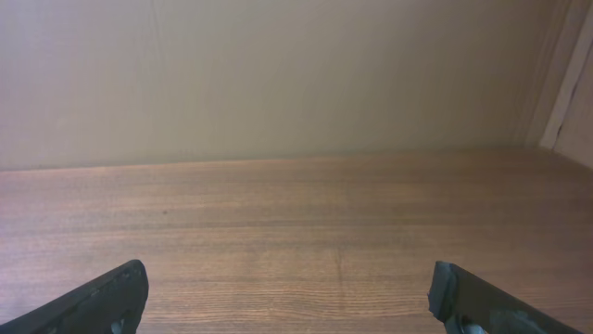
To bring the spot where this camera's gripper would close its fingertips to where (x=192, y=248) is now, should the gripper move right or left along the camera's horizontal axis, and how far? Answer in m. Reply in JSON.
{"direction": "left", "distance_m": 0.131}

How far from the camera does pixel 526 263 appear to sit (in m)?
0.337

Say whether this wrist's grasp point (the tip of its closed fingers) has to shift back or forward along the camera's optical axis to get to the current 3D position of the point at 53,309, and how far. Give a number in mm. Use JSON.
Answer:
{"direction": "back", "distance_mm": 33}

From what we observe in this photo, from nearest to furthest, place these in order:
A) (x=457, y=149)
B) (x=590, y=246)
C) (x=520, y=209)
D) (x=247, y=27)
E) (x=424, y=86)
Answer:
(x=590, y=246)
(x=520, y=209)
(x=247, y=27)
(x=424, y=86)
(x=457, y=149)

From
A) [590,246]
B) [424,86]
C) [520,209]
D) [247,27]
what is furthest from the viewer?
[424,86]

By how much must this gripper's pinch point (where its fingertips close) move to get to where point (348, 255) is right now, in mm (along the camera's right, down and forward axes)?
(67, 73, 268)

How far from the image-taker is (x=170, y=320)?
0.962 ft

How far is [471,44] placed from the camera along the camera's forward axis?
0.556 m

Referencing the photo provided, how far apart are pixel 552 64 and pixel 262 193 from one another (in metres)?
0.604

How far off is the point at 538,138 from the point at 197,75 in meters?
0.720

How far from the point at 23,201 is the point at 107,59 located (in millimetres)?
289

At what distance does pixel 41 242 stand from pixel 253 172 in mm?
334

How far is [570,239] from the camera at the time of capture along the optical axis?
0.367 metres

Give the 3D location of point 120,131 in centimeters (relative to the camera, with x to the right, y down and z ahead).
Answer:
(-35.7, -7.2, 61.7)

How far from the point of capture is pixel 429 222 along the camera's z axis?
0.413 metres

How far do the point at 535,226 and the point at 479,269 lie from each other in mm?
132

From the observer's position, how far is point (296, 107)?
23.68 inches

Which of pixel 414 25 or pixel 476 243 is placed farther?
pixel 414 25

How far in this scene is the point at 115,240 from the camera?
16.14 inches

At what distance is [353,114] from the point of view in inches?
24.01

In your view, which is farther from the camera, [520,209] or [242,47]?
[242,47]

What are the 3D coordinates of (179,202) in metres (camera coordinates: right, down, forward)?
(-0.187, 0.060, 0.490)

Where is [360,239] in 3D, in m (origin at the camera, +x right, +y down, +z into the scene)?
(0.087, 0.095, 0.388)

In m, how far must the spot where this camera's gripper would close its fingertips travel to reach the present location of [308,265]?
0.270

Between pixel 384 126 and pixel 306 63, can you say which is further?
pixel 384 126

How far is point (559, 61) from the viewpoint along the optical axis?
0.571 meters

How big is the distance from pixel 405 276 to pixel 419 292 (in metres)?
0.024
